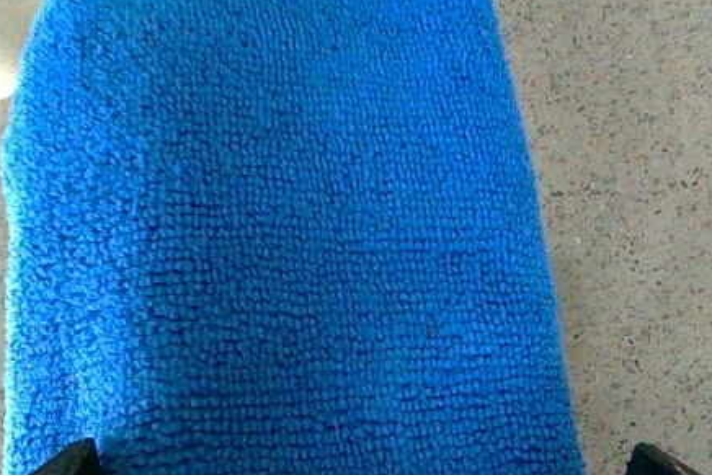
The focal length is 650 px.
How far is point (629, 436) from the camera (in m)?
0.219
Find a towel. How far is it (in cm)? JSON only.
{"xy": [280, 279], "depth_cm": 10.7}
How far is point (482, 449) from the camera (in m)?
0.102
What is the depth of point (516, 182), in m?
0.120
